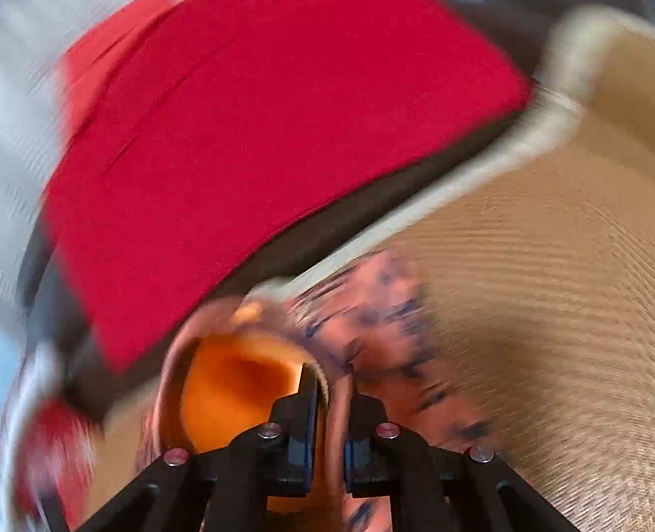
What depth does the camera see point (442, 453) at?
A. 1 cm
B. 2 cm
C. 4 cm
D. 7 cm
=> D.
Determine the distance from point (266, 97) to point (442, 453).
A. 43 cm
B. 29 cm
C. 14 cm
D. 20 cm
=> A.
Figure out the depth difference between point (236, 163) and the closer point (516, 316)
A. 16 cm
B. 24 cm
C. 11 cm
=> B.
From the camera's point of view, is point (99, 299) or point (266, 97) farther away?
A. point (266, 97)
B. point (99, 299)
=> B.
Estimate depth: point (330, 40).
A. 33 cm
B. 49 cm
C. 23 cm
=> A.
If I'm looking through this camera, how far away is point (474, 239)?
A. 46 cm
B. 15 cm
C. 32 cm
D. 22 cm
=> D.
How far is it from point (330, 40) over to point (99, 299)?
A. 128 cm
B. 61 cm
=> B.
